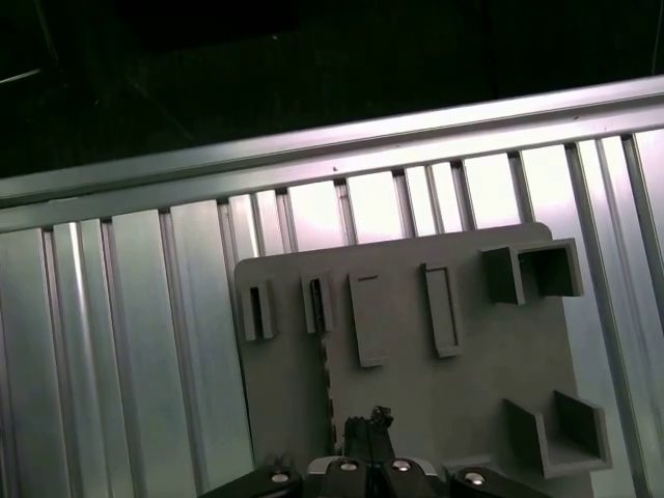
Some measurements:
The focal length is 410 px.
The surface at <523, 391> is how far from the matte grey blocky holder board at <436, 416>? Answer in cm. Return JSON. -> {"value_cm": 5.8}
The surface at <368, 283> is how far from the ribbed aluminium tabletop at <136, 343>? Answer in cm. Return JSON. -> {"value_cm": 15.5}
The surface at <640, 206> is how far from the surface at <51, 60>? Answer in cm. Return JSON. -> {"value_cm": 132.3}
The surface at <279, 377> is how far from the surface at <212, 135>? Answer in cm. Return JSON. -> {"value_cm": 92.2}
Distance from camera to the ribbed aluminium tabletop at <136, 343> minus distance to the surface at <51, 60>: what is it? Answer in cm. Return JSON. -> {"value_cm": -80.2}
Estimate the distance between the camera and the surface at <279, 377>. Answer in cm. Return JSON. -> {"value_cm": 26.0}
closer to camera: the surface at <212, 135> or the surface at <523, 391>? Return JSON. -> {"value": "surface at <523, 391>"}
